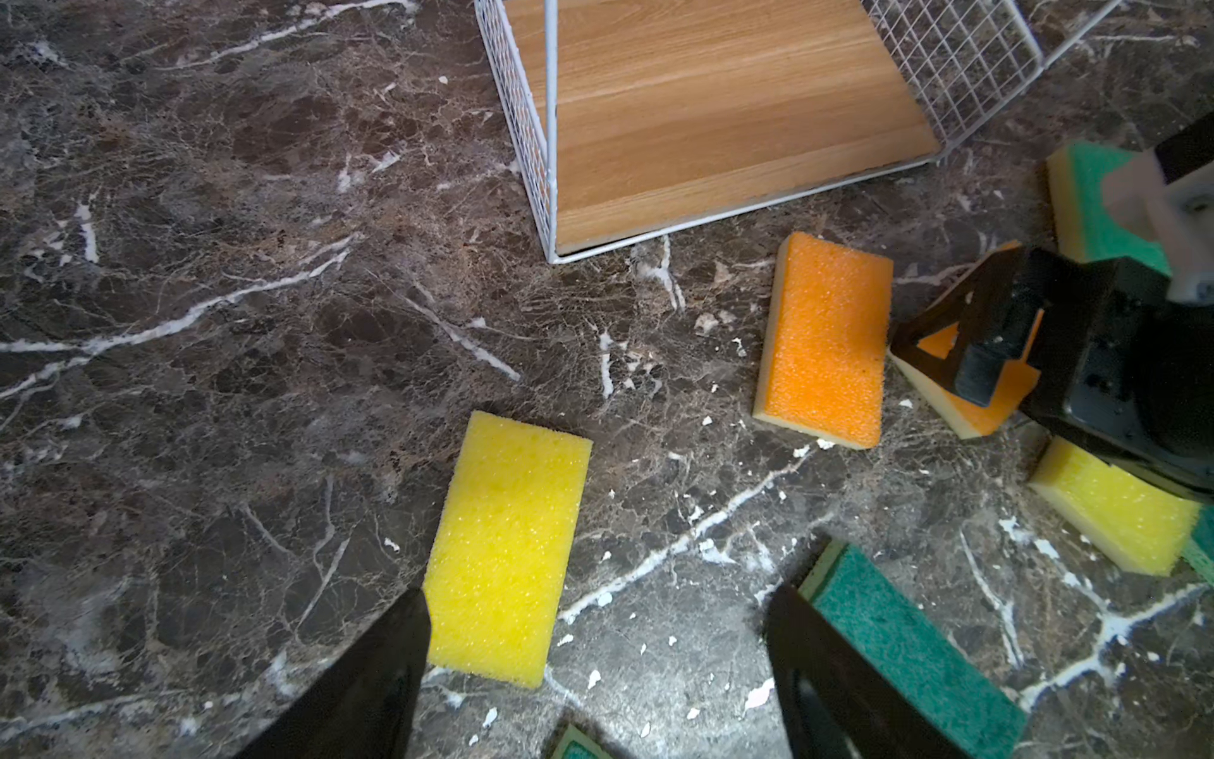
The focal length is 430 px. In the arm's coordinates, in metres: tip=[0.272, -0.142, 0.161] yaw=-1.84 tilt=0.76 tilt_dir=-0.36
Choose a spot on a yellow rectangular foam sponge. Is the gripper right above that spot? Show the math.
Yellow rectangular foam sponge: at (499, 555)
Where the gripper would land: (567, 548)
Gap right in the image ≈ -0.034 m
Gap up in the image ≈ -0.002 m
Image right, in the arm's axes = (cos(yaw), sin(yaw)) = (cos(-1.84), sin(-1.84)) = (-0.266, -0.964)
Image up, in the arm's axes = (-sin(yaw), cos(yaw)) = (0.964, -0.266)
Move = gap right × image right + gap up × image up = -0.034 × (-0.266, -0.964) + (-0.002) × (0.964, -0.266) = (0.007, 0.033) m
New position = tip + move = (0.272, -0.142) + (0.007, 0.033) = (0.279, -0.109) m
Distance to move = √(0.007² + 0.033²) = 0.034 m
Lined up (within 0.02 m)? 0.034 ≥ 0.02, so no
